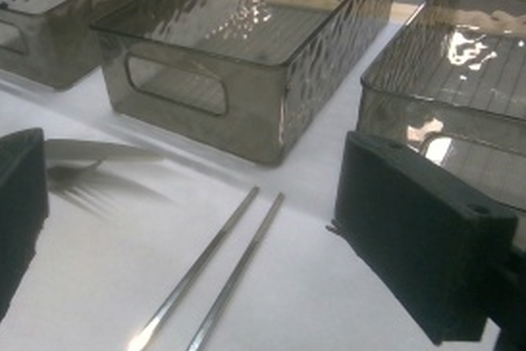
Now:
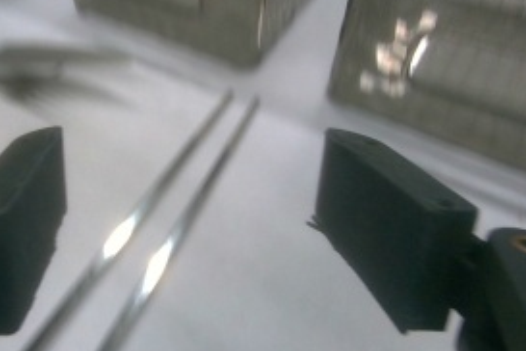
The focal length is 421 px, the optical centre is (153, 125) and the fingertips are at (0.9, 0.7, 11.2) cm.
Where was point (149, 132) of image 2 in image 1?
[180, 224]
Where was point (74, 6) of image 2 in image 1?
[111, 108]
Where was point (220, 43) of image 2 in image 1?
[245, 142]
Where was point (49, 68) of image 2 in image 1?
[87, 164]
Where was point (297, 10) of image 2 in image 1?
[315, 112]
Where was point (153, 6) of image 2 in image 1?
[182, 109]
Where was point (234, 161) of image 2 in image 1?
[261, 253]
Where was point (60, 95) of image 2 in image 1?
[96, 190]
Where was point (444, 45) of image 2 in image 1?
[455, 144]
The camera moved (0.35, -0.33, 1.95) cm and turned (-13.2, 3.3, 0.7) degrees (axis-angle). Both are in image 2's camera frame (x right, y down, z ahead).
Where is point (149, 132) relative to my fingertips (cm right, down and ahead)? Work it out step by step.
In image 1: (180, 224)
Lens distortion: small
Corrected for the turn = (180, 224) rotated by (13.2, -3.3, -0.7) degrees = (156, 125)
Parallax in x = 156 − 149 = 7 px, too small to triangulate
Estimated depth ≈ 23.4 cm
Right of the camera = (x − centre x) × depth / focal length = (149 − 153) × 23.4 / 421 = -0.2 cm
Down from the camera = (y − centre y) × depth / focal length = (132 − 125) × 23.4 / 421 = 0.4 cm
Offset = (right, down, depth) − fingertips = (-0.2, 0.4, 23.4) − (0.9, 0.7, 11.2) = (-1.1, -0.3, 12.2) cm
Between the fingers? no
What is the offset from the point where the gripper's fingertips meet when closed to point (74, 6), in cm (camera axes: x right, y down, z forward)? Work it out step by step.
In image 1: (111, 108)
Lens distortion: small
Corrected for the turn = (111, 108) rotated by (13.2, -3.3, -0.7) degrees = (83, 8)
Parallax in x = 83 − 74 = 9 px, too small to triangulate
Estimated depth ≈ 32.2 cm
Right of the camera = (x − centre x) × depth / focal length = (74 − 153) × 32.2 / 421 = -6.0 cm
Down from the camera = (y − centre y) × depth / focal length = (6 − 125) × 32.2 / 421 = -9.1 cm
Offset = (right, down, depth) − fingertips = (-6.0, -9.1, 32.2) − (0.9, 0.7, 11.2) = (-6.9, -9.8, 21.0) cm
Between the fingers? no
